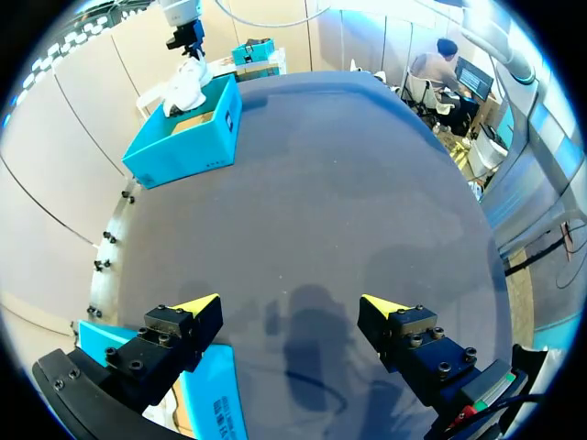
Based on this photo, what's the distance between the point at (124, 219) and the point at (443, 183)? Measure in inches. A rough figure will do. In the real scene, the point at (124, 219) and the point at (443, 183) are separated by 36 inches, point to point.
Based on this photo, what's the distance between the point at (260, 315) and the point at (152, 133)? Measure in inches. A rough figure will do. In the real scene, the point at (260, 315) and the point at (152, 133) are separated by 26 inches, point to point.
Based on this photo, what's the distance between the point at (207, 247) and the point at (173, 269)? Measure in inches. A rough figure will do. In the real scene, the point at (207, 247) and the point at (173, 269) are separated by 4 inches, point to point.
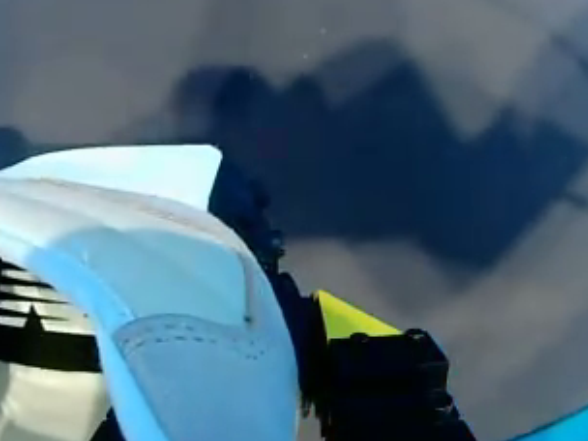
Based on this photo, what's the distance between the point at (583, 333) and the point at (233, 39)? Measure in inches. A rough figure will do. In the real scene, the point at (583, 333) and the point at (233, 39) are separated by 15 inches, point to point.
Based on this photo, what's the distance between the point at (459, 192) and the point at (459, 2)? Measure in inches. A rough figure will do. In the real scene, the point at (459, 192) and the point at (459, 2) are separated by 5 inches, point to point.
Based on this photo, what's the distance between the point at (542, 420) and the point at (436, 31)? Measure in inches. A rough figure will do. In the real scene, the point at (542, 420) and the point at (436, 31) are separated by 15 inches, point to point.
